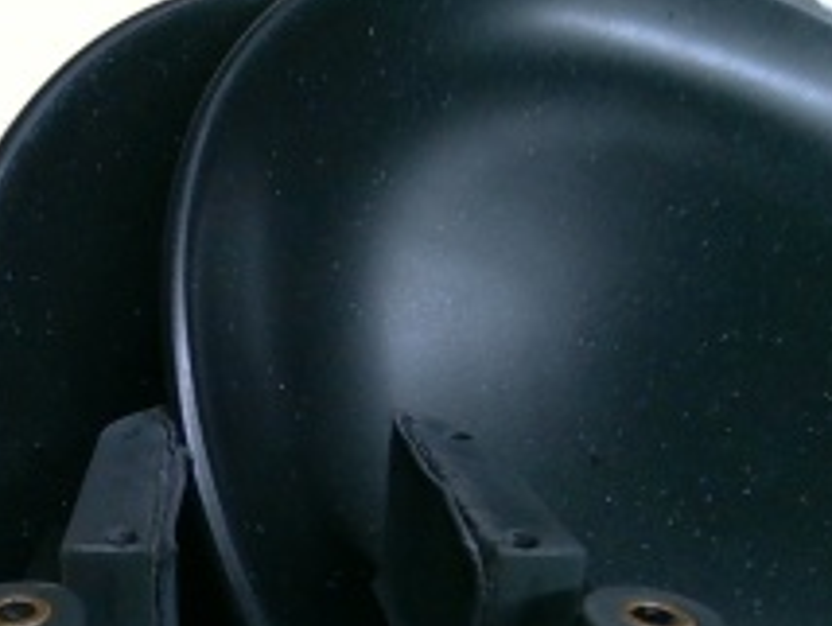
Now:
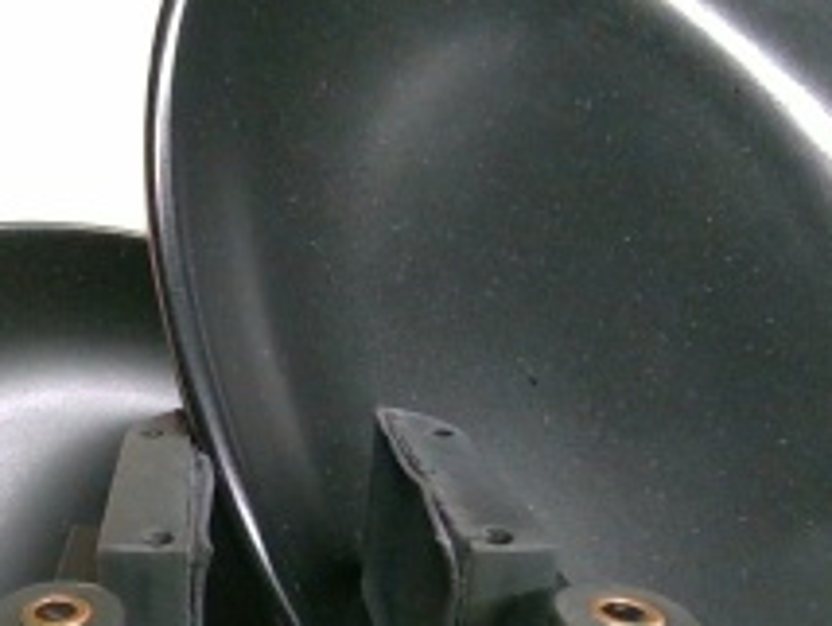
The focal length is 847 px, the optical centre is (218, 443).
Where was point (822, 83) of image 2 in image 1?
out of view
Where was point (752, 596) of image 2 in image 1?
out of view
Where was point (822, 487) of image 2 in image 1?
out of view
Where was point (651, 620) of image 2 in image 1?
on the gripper
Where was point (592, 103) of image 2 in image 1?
out of view
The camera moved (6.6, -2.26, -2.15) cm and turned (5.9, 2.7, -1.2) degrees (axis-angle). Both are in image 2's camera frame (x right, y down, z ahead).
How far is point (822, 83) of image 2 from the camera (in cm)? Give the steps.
Match in image 1: out of view, so can't triangulate
Depth by eye ≈ 19.5 cm
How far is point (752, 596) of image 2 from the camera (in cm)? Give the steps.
Match in image 1: out of view, so can't triangulate
Depth by eye ≈ 15.8 cm
